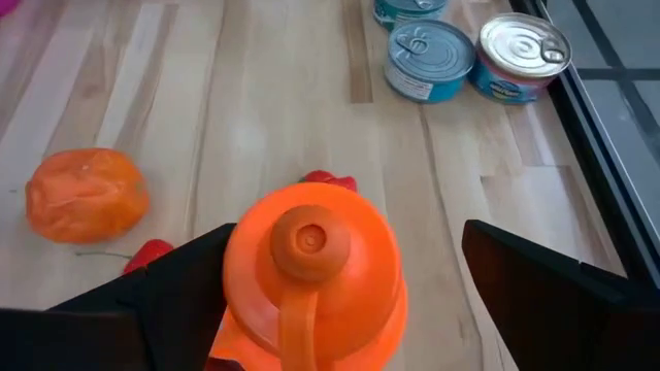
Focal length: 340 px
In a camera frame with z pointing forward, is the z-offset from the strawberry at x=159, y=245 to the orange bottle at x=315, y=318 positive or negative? negative
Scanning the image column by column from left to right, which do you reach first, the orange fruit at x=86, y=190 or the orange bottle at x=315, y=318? the orange fruit
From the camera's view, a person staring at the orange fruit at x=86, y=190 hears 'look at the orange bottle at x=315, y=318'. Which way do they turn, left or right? right
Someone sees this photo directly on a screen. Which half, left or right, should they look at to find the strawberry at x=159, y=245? left
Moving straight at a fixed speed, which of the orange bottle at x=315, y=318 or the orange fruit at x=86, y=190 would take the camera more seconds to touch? the orange fruit
